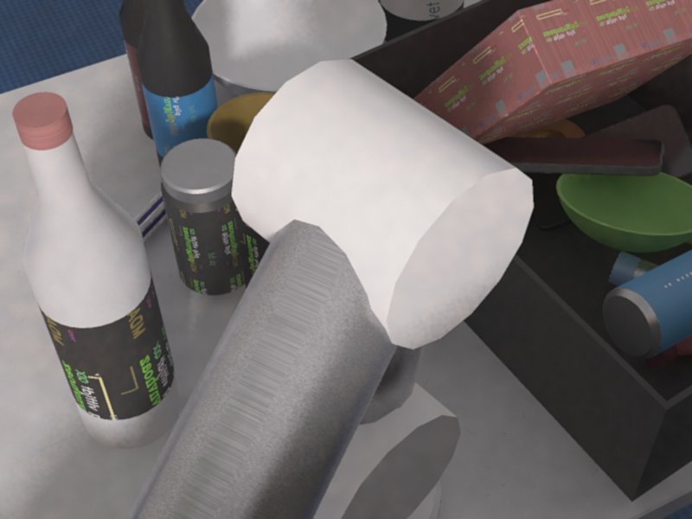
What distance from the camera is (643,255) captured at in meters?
0.911

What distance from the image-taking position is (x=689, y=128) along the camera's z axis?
98.9 cm

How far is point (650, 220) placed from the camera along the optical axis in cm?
85.6

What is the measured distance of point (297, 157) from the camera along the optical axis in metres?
0.536

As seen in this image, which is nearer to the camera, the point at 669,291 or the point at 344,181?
the point at 344,181

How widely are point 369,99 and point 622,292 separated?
28.3 cm

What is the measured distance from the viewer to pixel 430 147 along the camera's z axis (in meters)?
0.521

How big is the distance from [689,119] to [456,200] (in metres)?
0.559

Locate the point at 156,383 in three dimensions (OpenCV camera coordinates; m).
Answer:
(-0.135, 0.088, 0.767)

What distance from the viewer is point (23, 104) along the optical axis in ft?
1.984

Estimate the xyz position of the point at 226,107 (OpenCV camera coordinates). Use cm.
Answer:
(-10.0, -12.6, 89.8)

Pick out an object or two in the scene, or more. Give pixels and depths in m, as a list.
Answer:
- bottle (94, 287): 0.665 m
- phone (580, 155): 0.865 m

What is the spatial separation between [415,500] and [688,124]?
1.590ft

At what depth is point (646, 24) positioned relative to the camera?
0.822 meters

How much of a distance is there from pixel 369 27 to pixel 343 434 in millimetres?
629

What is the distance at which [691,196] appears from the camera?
0.844m

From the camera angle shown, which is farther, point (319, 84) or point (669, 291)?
point (669, 291)

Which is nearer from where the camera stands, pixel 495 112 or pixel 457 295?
pixel 457 295
